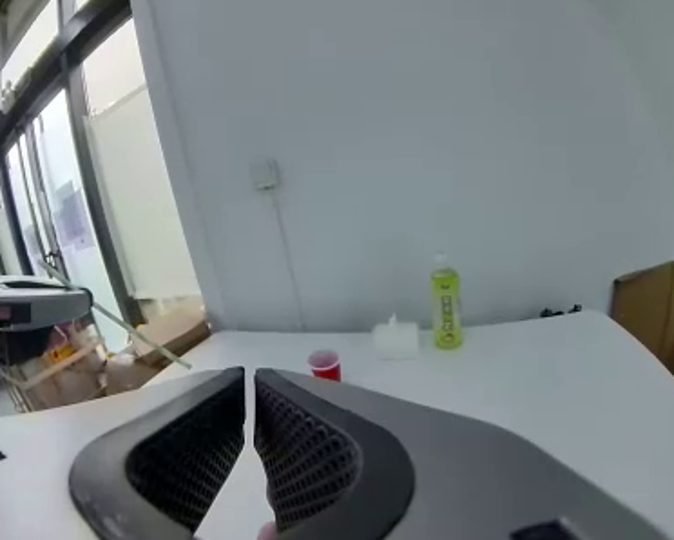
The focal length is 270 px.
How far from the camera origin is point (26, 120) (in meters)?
0.979

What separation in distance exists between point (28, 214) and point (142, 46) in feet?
6.519

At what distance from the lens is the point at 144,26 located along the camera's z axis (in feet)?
1.943

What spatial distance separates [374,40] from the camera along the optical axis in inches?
24.12

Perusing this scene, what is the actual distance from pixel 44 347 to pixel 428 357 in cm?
67.4

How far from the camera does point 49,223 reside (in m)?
1.261

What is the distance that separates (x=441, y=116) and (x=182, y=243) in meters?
1.179

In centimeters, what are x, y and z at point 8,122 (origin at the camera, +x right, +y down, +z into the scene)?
(-250.3, -113.8, 94.4)

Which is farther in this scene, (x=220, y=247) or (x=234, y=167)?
(x=220, y=247)

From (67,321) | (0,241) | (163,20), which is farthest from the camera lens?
(0,241)

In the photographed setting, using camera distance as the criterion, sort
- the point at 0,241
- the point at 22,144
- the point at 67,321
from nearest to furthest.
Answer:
1. the point at 67,321
2. the point at 22,144
3. the point at 0,241

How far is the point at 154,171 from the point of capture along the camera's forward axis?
1.069 m

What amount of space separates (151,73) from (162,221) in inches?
28.48

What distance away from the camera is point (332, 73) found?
0.654 m

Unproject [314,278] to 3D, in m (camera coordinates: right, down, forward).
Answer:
(-0.069, 0.026, 0.860)

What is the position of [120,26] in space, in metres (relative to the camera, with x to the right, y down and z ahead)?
(-1.087, -1.346, 0.826)

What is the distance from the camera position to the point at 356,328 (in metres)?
0.896

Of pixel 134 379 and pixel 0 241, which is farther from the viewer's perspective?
pixel 0 241

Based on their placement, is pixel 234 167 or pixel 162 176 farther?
pixel 162 176

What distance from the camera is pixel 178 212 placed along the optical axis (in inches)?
32.34

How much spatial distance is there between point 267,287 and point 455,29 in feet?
3.087

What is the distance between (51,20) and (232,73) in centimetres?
186.6

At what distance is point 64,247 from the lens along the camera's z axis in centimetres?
132.8
